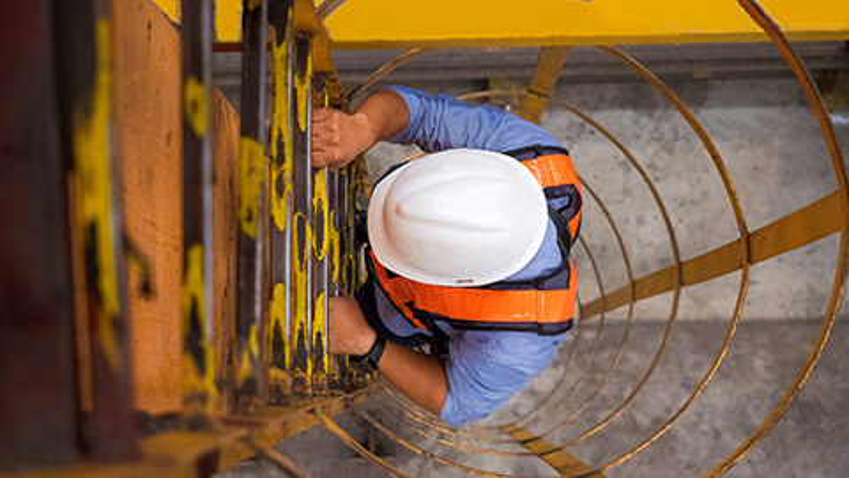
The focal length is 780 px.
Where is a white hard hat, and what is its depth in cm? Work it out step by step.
Pixel: (457, 218)
Edge pixels: (368, 225), (545, 211)
Size in pixels = sqrt((545 - 368)^2 + (225 - 211)^2) = 178 px
True size ≈ 29.5 cm
Depth = focal length * true size / size in pixels = 780 * 29.5 / 178 = 129.3 cm
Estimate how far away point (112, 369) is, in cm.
69.3
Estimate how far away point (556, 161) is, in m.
1.457
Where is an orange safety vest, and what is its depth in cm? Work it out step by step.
Pixel: (504, 296)
Edge pixels: (421, 328), (581, 208)
Size in pixels = sqrt((581 - 421)^2 + (328 - 208)^2) = 200 px
True size ≈ 35.6 cm
Depth = focal length * true size / size in pixels = 780 * 35.6 / 200 = 138.8 cm
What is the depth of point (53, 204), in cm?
66.8
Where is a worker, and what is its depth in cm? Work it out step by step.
Pixel: (457, 250)
Edge pixels: (439, 94), (474, 416)
Size in pixels = sqrt((474 - 439)^2 + (416 - 94)^2) = 324 px
True size ≈ 57.4 cm
Depth = focal length * true size / size in pixels = 780 * 57.4 / 324 = 138.2 cm
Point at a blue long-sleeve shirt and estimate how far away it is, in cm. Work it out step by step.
Pixel: (476, 349)
Edge pixels: (458, 101), (487, 413)
Size in pixels = sqrt((487 - 458)^2 + (413 - 101)^2) = 313 px
True size ≈ 57.7 cm
Depth = focal length * true size / size in pixels = 780 * 57.7 / 313 = 143.8 cm
